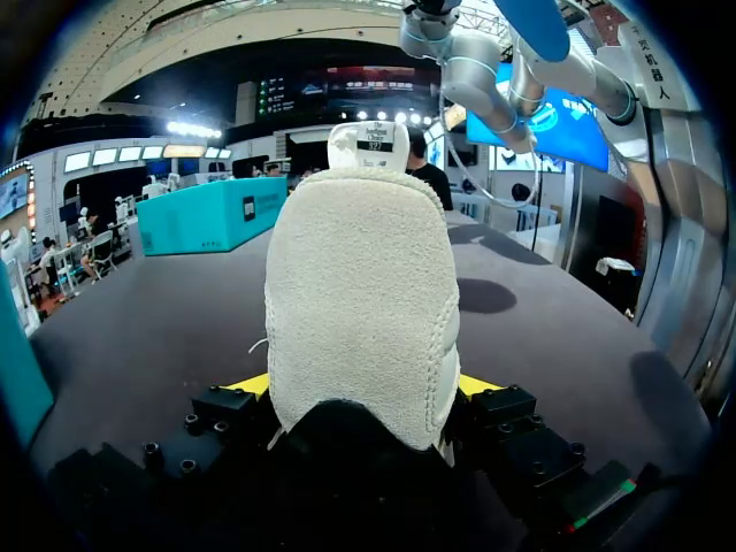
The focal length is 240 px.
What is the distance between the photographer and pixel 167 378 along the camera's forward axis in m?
0.127

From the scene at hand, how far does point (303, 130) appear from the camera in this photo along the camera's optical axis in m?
5.287

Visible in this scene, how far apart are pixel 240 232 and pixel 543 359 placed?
53.6cm

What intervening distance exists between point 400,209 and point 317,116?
21.478ft

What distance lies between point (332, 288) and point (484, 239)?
1.772 feet

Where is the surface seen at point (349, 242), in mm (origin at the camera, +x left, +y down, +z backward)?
(5, -11, -66)

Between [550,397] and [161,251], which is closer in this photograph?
[550,397]

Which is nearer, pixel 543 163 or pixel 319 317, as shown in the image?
pixel 319 317

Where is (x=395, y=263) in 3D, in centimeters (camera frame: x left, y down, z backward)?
(-0.8, -0.5, -6.6)

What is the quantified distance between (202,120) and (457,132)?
678.7 centimetres

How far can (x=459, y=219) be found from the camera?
0.785 m

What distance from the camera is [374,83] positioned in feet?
14.995

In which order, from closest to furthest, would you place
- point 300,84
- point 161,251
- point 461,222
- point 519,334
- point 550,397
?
point 550,397
point 519,334
point 161,251
point 461,222
point 300,84

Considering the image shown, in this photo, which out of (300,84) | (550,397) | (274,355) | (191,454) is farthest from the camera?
(300,84)

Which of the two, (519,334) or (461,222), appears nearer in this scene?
(519,334)

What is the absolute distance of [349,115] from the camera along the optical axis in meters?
5.066

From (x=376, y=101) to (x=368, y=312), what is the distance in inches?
259.86

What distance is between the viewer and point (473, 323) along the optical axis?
20.9 centimetres

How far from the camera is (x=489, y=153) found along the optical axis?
3.992 m

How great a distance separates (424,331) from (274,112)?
22.559ft

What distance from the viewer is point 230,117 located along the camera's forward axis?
4.691m

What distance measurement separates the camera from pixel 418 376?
6.4cm

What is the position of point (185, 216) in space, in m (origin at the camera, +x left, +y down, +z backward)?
(0.368, -0.133, -0.386)
